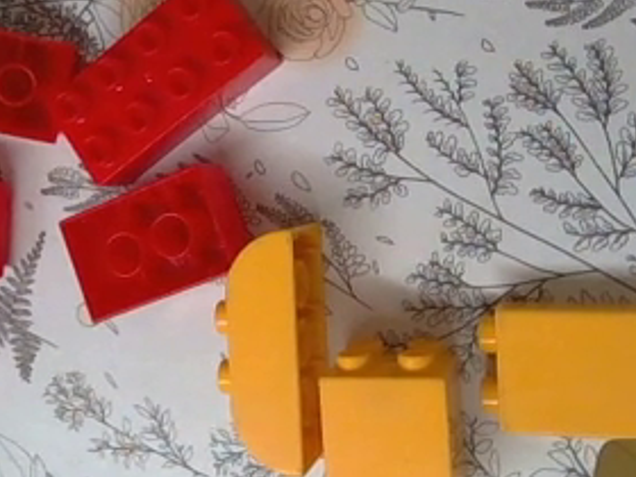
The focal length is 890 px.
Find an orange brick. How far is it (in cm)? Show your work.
Pixel: (382, 389)
Edge pixels: (323, 439), (453, 439)
Apparent size = 453 - 323 = 130 px
Real size ≈ 3.2 cm
Depth = focal length * real size / apparent size = 890 * 3.2 / 130 = 21.9 cm
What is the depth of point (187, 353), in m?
0.271
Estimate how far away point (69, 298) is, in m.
0.286
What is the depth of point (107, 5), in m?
0.283
